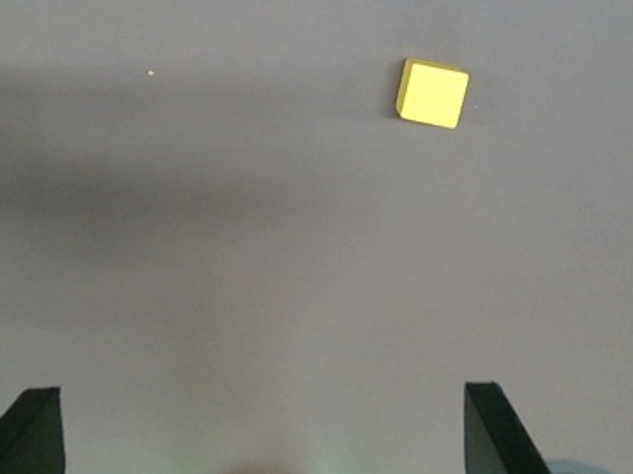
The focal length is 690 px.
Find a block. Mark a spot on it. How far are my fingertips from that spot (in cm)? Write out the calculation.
Where the fingertips would meet: at (264, 397), depth ≈ 16.4 cm
Block: at (432, 88), depth ≈ 58.8 cm
Forward = object depth - fingertip depth = 58.8 - 16.4 = 42.4 cm
Right of the fingertips ≈ 11.7 cm
Down from the fingertips ≈ -11.1 cm
Total distance = √(forward² + right² + down²) = √(42.4² + 11.7² + (-11.1)²) = 45.4 cm
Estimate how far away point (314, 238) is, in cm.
67.6
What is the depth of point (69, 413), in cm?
73.1
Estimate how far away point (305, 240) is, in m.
0.68
